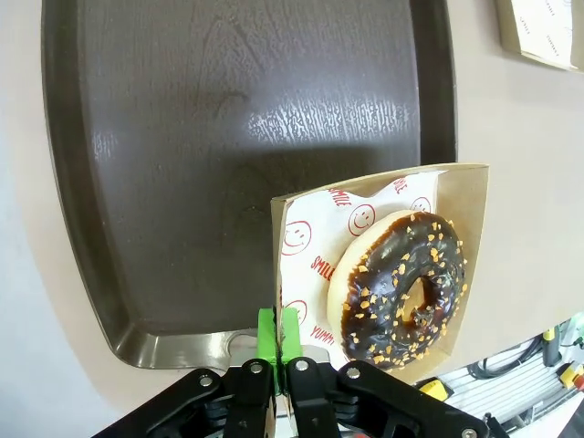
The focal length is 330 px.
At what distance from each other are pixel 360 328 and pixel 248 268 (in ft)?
0.394

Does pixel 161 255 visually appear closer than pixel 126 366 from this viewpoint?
Yes

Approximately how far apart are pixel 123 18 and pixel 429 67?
22.7 cm

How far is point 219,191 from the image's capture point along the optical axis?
234mm

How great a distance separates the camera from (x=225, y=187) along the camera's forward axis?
0.234 metres

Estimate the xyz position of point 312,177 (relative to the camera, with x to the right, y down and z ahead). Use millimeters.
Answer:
(19, -35, 239)

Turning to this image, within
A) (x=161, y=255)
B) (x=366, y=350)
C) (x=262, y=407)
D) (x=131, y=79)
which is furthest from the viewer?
(x=161, y=255)

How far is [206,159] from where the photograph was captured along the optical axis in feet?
0.741

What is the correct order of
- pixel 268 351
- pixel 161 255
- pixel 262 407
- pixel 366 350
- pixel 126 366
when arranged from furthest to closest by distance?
pixel 126 366
pixel 161 255
pixel 366 350
pixel 268 351
pixel 262 407

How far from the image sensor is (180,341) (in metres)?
0.269

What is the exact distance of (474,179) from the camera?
17.6 centimetres

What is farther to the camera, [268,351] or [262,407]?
[268,351]

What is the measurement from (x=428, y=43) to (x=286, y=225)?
0.186m

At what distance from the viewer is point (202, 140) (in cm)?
22.1

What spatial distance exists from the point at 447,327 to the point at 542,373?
0.791m

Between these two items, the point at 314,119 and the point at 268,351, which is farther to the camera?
the point at 314,119

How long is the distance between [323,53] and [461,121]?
132 millimetres

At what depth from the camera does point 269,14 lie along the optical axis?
0.649 feet

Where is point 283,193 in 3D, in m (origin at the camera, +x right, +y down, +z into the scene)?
(-0.002, -0.023, 0.241)

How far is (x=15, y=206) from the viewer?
215 mm

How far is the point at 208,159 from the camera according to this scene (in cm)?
22.6

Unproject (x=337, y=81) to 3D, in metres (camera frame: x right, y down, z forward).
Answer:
(0.036, -0.102, 0.218)

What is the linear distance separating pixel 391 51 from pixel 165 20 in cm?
16.5
